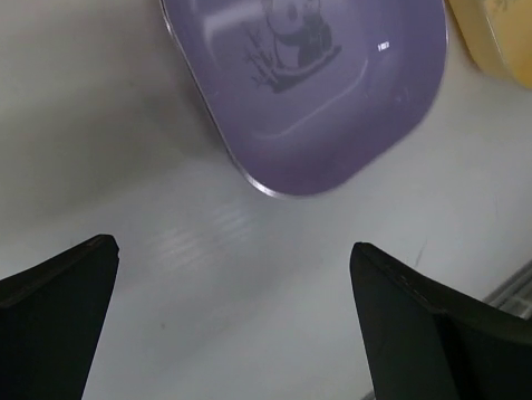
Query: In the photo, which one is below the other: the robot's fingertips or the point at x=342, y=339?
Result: The point at x=342, y=339.
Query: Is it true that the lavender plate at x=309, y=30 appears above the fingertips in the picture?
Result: Yes.
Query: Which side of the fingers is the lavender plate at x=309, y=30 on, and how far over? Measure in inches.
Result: 1.4 inches right.
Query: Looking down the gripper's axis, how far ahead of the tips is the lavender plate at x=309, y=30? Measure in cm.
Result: 13.0 centimeters.
